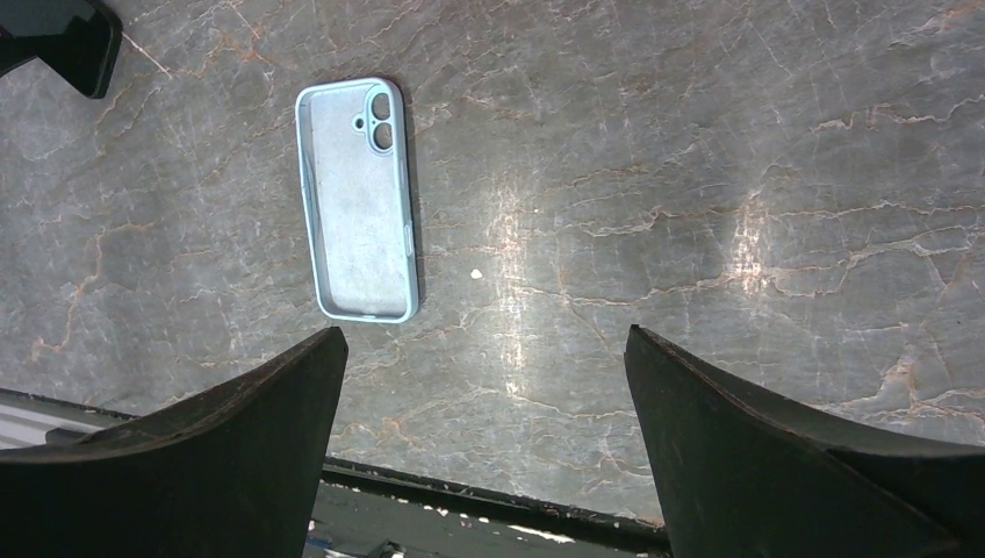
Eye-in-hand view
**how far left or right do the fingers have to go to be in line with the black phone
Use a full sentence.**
The lateral move that lines the hand up with the black phone is 32.0 centimeters left.

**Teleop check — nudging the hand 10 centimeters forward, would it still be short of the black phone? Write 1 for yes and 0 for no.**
1

